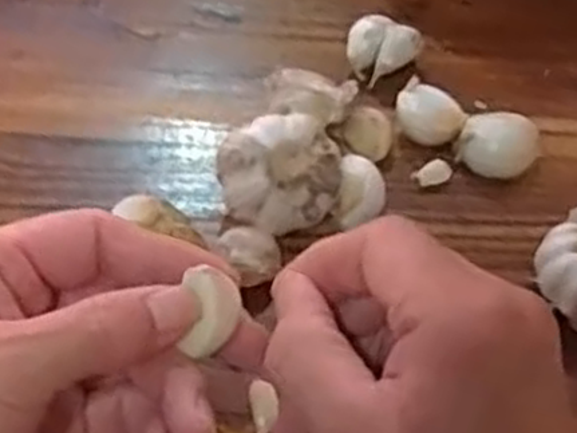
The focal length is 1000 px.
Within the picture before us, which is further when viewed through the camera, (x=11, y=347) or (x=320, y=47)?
(x=320, y=47)

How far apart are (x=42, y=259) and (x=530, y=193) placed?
22.7 centimetres

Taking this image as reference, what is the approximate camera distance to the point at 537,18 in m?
0.532

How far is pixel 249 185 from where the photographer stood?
1.327 feet

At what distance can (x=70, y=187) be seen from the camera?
43.7 centimetres

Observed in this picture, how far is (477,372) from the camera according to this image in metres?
0.268

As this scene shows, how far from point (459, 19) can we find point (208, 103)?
0.480 ft

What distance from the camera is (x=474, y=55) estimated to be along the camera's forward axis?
0.507 metres

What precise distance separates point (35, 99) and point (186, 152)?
0.081 m

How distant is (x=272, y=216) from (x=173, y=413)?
11.7 cm

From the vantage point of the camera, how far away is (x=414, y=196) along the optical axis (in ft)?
1.444

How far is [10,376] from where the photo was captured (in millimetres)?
290

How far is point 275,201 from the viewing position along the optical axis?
0.403 meters

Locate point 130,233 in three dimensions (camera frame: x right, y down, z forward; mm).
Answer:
(-54, 6, 336)

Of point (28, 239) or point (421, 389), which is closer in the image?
point (421, 389)

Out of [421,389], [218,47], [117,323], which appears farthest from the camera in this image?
[218,47]

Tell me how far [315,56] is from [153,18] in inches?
3.47

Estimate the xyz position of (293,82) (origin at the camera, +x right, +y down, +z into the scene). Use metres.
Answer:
(0.002, -0.061, 0.456)

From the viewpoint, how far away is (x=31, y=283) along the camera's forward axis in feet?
1.067

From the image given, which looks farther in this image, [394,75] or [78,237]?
[394,75]

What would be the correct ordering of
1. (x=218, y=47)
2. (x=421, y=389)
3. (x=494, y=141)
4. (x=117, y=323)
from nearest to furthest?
(x=421, y=389) < (x=117, y=323) < (x=494, y=141) < (x=218, y=47)

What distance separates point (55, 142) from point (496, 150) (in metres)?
0.199

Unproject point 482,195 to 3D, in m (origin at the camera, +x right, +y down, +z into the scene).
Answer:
(0.086, -0.009, 0.450)
